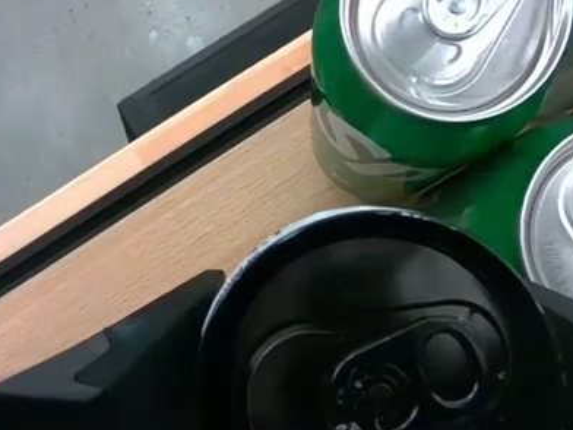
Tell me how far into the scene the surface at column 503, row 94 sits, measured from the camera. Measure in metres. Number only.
0.102

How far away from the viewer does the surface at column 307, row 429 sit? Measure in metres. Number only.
0.073

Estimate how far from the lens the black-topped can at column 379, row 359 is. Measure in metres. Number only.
0.072

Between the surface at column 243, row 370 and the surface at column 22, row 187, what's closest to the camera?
surface at column 243, row 370

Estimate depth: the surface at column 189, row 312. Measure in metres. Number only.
0.083

